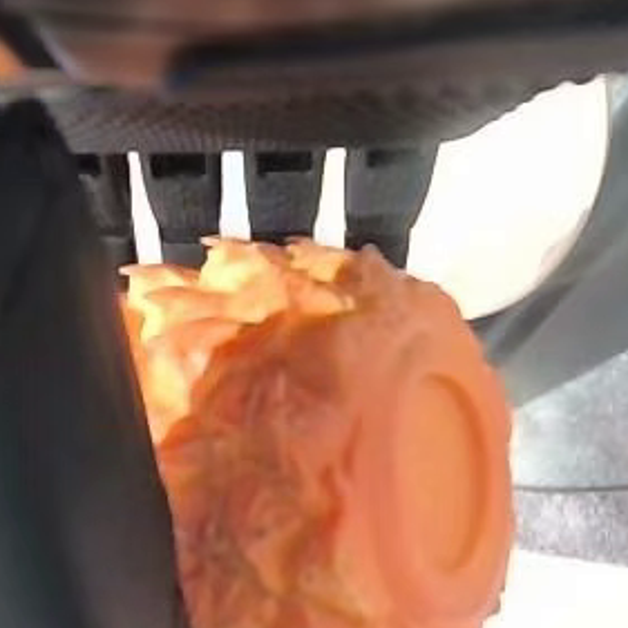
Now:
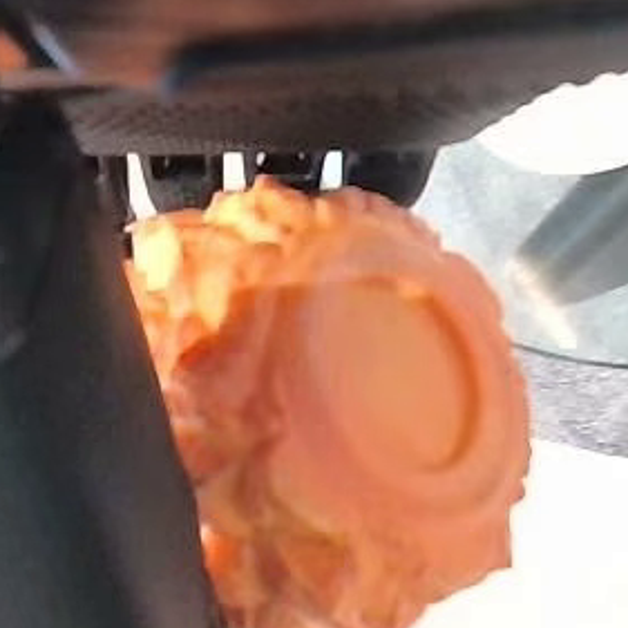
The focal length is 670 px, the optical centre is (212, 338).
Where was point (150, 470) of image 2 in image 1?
on the gripper
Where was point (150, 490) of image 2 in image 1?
on the gripper
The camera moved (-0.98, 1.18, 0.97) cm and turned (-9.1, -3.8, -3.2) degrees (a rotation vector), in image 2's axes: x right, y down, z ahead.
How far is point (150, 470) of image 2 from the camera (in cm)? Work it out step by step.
In image 1: it moves with the camera, so can't triangulate
Depth by eye ≈ 7.0 cm
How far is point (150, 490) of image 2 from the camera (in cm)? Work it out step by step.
In image 1: it moves with the camera, so can't triangulate
Depth by eye ≈ 7.0 cm
